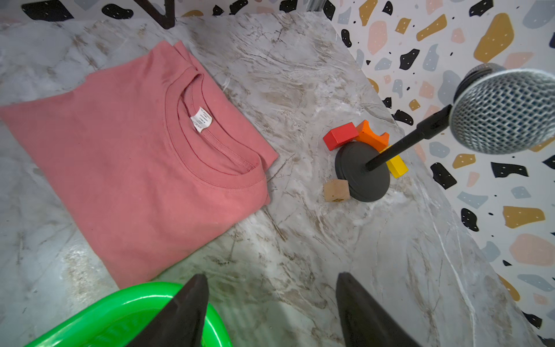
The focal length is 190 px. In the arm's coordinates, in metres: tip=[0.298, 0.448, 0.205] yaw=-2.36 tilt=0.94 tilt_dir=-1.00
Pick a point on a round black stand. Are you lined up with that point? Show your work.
Round black stand: pixel (362, 171)
Where the gripper would land, going straight down: (236, 276)
Offset right in the picture ~ 0.207 m
Offset up in the picture ~ 0.158 m
Picture right, in the arm's axes = (cos(yaw), sin(yaw)) = (cos(-2.36), sin(-2.36)) = (-0.710, -0.704)
Picture up, in the arm's axes = (-sin(yaw), cos(yaw)) = (0.704, -0.710)
Move = offset right * picture right + offset up * picture up = 0.207 * (-0.710, -0.704) + 0.158 * (0.704, -0.710) = (-0.036, -0.258) m
Goal = tip + move = (0.298, 0.448) + (-0.036, -0.258) = (0.262, 0.190) m
Length of the move = sqrt((-0.036)**2 + (-0.258)**2) = 0.260 m
Lined up (within 0.02 m)? 0.260 >= 0.02, so no
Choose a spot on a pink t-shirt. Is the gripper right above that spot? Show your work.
Pink t-shirt: pixel (135, 165)
Where the gripper would land, going straight down: (236, 276)
Offset right in the picture ~ -0.148 m
Offset up in the picture ~ 0.125 m
Picture right, in the arm's axes = (cos(yaw), sin(yaw)) = (cos(-2.36), sin(-2.36)) = (-0.710, -0.704)
Picture up, in the arm's axes = (-sin(yaw), cos(yaw)) = (0.704, -0.710)
Move = offset right * picture right + offset up * picture up = -0.148 * (-0.710, -0.704) + 0.125 * (0.704, -0.710) = (0.193, 0.015) m
Goal = tip + move = (0.298, 0.448) + (0.193, 0.015) = (0.491, 0.463) m
Length of the move = sqrt(0.193**2 + 0.015**2) = 0.194 m
Lined up (within 0.02 m)? 0.194 >= 0.02, so no
